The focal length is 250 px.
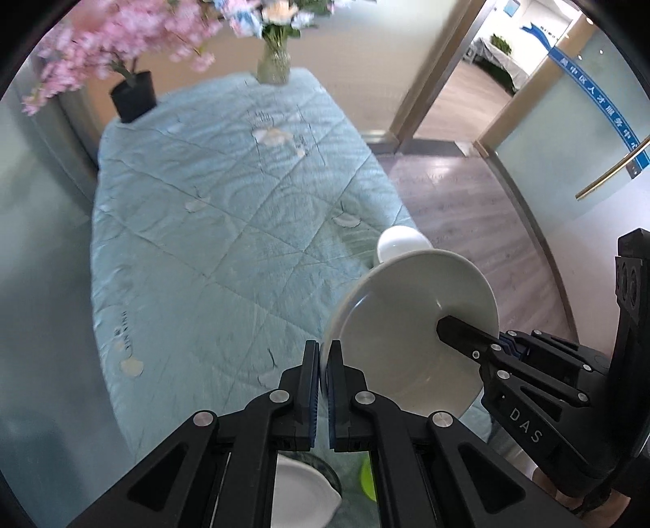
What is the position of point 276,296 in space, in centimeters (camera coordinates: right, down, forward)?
(-7.0, 2.2, 35.3)

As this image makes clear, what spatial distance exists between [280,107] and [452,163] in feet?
4.227

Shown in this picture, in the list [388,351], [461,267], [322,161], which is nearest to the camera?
[461,267]

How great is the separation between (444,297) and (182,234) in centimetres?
37.3

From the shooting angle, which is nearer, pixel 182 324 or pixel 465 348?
pixel 465 348

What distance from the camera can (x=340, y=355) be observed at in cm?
10.4

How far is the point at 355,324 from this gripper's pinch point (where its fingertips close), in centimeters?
2.7

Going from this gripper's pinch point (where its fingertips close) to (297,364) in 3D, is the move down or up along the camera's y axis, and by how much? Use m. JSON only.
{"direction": "down", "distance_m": 0.080}

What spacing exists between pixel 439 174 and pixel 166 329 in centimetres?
146.6

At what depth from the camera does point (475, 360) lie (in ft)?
0.421

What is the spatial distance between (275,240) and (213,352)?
19.0 centimetres

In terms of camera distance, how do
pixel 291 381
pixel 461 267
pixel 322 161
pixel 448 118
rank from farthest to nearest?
pixel 448 118, pixel 322 161, pixel 461 267, pixel 291 381

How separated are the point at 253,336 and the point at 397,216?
0.323 metres

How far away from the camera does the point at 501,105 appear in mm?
2197

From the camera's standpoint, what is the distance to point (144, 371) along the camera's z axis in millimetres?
276

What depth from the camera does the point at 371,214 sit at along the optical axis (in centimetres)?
42.8

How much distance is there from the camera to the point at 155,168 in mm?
369

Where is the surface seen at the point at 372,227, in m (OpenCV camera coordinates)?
(0.082, -0.092, 0.419)

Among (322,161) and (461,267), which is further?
(322,161)

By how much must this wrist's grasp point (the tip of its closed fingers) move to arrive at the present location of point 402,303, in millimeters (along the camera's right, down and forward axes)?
(49, -21, 20)

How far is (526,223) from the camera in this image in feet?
4.398

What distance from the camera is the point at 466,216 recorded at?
1.191 m

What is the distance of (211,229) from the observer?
36.1 cm

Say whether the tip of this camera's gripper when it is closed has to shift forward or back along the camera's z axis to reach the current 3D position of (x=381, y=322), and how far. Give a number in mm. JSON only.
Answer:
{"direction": "forward", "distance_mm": 21}

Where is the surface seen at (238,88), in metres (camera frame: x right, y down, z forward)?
(-0.224, -0.500, 0.476)

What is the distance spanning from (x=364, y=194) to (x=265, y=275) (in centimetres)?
23.5

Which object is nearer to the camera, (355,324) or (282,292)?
(355,324)
